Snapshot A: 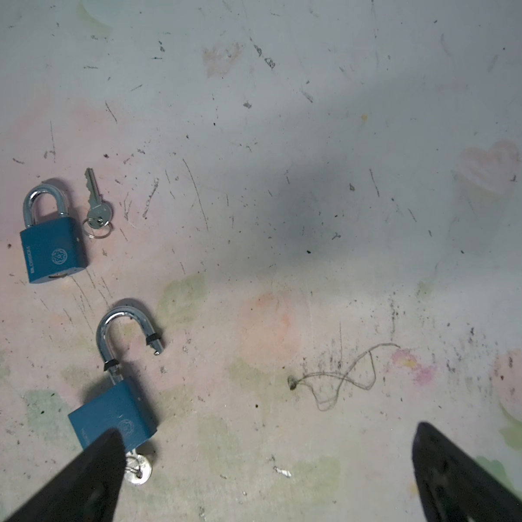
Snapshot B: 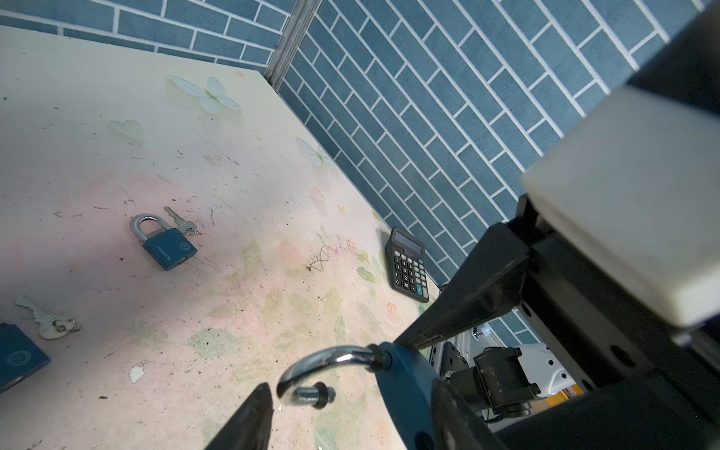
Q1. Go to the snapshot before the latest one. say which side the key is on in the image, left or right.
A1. Left.

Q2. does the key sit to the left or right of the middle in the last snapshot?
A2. Left.

